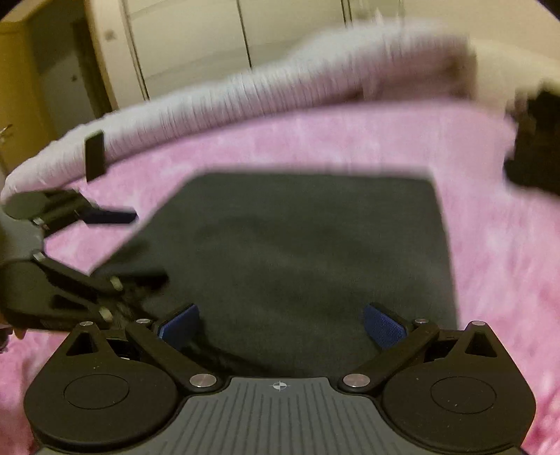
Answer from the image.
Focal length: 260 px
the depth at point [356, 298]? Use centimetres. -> 15
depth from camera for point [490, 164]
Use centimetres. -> 33
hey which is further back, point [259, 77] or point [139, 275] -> point [259, 77]
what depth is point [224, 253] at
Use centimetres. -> 20
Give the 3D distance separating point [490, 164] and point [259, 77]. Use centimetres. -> 60
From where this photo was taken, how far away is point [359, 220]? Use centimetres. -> 21
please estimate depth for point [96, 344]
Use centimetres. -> 6
